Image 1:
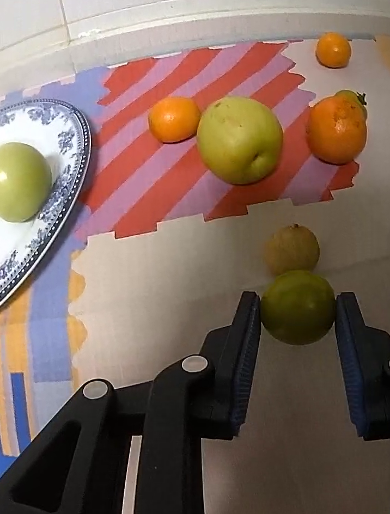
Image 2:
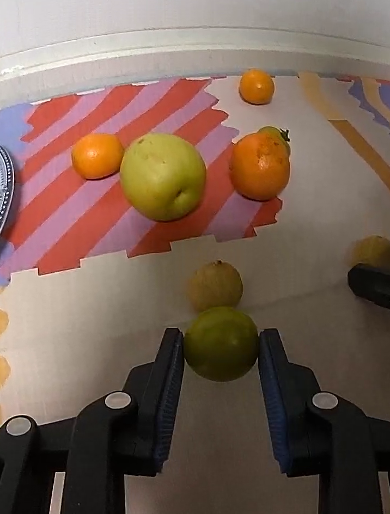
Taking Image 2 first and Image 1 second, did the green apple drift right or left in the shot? right
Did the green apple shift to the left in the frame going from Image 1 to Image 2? yes
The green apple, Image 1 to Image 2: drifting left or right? left
